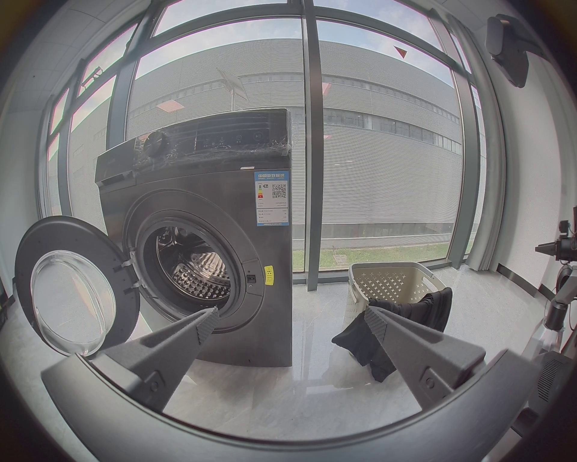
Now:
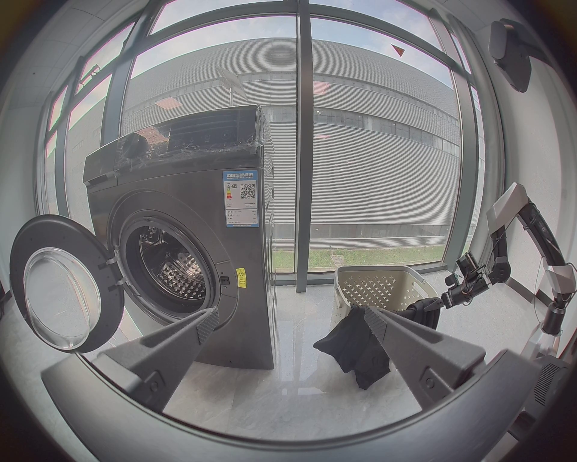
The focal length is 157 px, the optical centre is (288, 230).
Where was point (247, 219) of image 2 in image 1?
[277, 218]
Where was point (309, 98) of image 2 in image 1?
[319, 99]
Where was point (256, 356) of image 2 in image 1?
[274, 354]
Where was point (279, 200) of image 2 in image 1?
hidden
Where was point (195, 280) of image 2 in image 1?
[209, 281]
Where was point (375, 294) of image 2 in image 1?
[386, 290]
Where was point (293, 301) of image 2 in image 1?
[304, 300]
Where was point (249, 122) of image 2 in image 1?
[281, 125]
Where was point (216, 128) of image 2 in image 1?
[247, 129]
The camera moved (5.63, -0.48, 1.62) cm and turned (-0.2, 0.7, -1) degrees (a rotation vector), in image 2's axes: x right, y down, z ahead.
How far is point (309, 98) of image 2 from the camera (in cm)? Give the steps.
Same point in image 1: (319, 99)
Lens distortion: too large to triangulate
Depth by eye ≈ 64.3 cm
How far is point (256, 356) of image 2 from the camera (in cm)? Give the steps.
Same point in image 1: (274, 354)
Lens distortion: too large to triangulate
Depth by eye ≈ 45.8 cm
